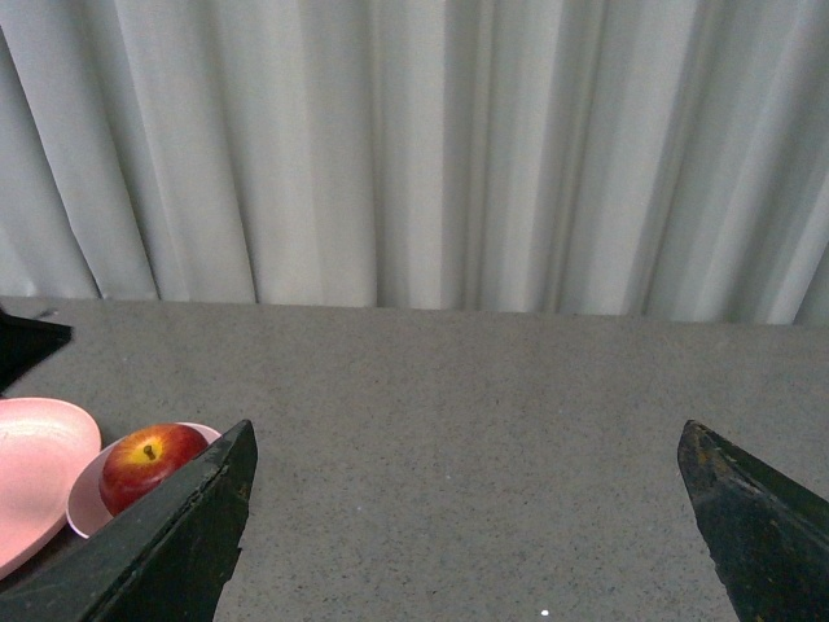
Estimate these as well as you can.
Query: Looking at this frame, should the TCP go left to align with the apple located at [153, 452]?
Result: yes
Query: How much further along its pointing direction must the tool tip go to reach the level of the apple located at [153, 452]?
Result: That'd be 20.7 cm.
